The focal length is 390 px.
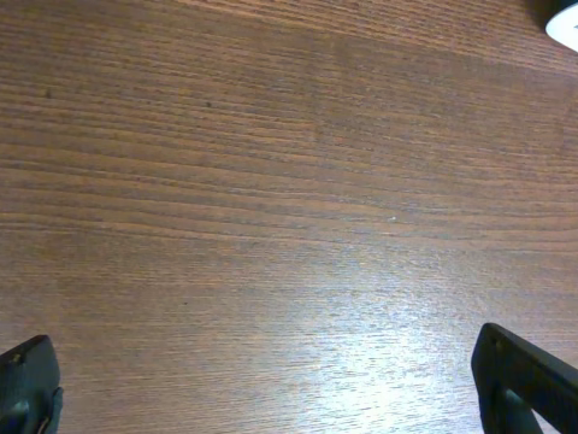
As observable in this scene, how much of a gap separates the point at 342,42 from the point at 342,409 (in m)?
0.205

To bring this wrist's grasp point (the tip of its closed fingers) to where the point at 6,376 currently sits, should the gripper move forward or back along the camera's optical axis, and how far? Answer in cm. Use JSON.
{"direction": "back", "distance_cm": 2.4}

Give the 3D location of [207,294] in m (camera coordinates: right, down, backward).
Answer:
(-0.042, 0.040, -0.197)

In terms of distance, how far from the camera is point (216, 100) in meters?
0.179

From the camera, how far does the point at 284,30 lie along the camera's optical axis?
0.598ft

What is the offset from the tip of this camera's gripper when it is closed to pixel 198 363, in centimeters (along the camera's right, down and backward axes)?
(-3.9, 4.3, -10.8)

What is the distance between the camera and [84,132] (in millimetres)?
164

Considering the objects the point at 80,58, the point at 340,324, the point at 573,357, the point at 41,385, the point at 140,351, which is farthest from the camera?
the point at 573,357

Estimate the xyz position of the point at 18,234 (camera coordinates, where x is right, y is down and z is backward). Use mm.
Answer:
(-120, 8, -163)

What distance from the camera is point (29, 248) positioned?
16.6 cm

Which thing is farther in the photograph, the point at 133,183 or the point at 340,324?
the point at 340,324

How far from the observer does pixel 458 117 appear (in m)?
0.221

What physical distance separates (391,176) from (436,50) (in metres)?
0.068

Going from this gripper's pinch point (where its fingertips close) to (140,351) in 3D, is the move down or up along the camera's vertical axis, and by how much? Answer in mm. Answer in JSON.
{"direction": "down", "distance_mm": 34}

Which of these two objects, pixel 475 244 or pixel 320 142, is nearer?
pixel 320 142

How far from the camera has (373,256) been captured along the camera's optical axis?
22.2 cm

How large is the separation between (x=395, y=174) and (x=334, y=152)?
0.038 m

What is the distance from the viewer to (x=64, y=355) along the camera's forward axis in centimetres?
18.0

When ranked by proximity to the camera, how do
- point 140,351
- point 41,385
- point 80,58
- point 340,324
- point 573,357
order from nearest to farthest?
point 41,385
point 80,58
point 140,351
point 340,324
point 573,357

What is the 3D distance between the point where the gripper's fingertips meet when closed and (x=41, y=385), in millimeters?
49

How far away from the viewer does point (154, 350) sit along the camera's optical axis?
194 millimetres

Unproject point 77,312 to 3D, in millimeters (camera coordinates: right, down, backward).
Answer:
(-101, 46, -178)

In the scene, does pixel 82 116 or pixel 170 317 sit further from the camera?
pixel 170 317

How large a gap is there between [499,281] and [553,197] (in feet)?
0.202

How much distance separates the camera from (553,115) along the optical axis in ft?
0.787

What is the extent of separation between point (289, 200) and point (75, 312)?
0.385 ft

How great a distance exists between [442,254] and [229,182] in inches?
5.25
